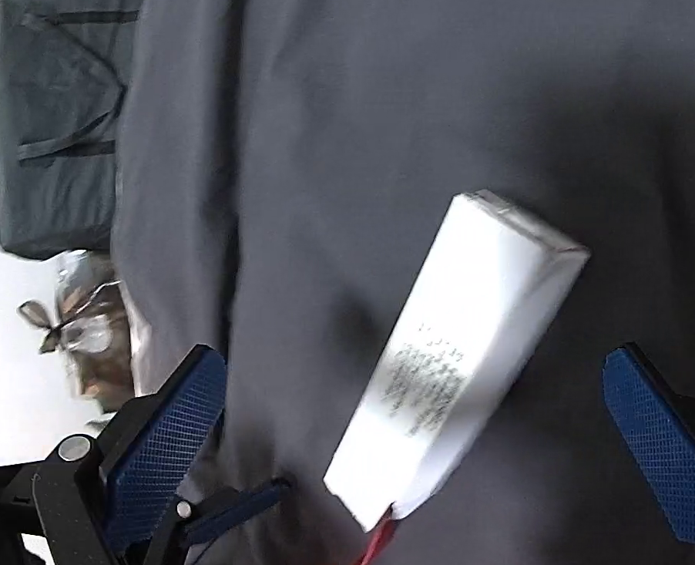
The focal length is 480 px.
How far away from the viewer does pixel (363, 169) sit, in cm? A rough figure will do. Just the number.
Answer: 14
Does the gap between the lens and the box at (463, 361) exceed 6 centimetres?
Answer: yes
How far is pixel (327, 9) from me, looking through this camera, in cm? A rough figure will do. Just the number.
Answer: 15
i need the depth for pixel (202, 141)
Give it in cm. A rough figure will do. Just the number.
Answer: 20
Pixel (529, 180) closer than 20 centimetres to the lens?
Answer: yes
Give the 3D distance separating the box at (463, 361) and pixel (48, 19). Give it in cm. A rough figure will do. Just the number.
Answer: 84
